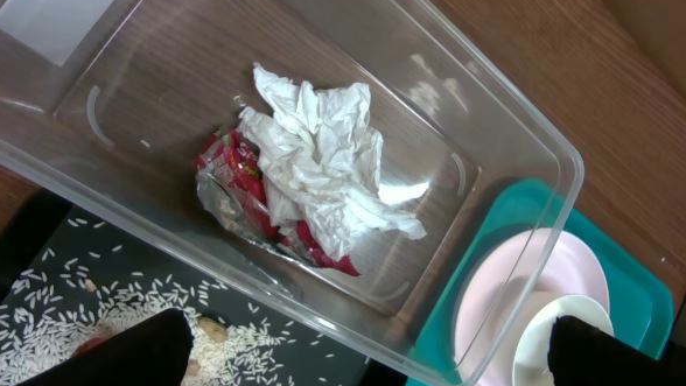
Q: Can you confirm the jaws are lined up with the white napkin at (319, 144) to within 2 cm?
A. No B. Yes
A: A
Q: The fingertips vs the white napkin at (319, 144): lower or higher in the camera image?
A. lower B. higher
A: A
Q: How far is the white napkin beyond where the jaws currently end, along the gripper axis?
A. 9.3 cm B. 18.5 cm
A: B
